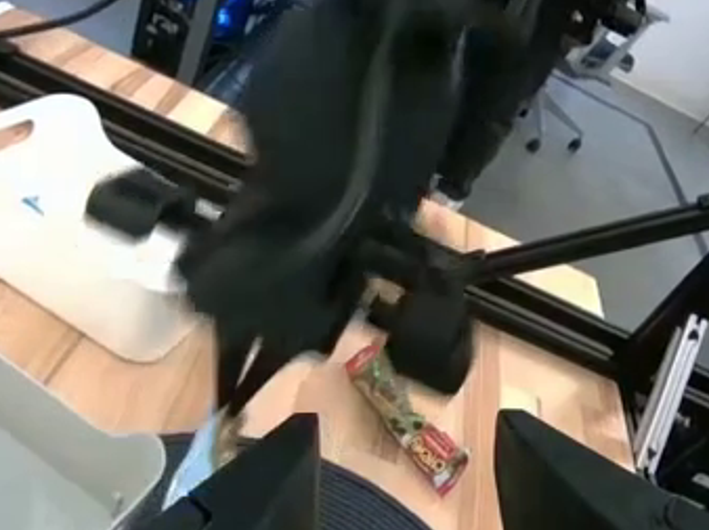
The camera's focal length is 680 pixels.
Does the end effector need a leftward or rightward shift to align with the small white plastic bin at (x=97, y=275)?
left
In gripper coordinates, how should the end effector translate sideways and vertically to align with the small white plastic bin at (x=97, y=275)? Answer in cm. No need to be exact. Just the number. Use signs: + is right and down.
-17, 6
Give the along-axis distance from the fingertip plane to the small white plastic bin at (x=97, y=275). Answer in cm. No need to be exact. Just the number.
32
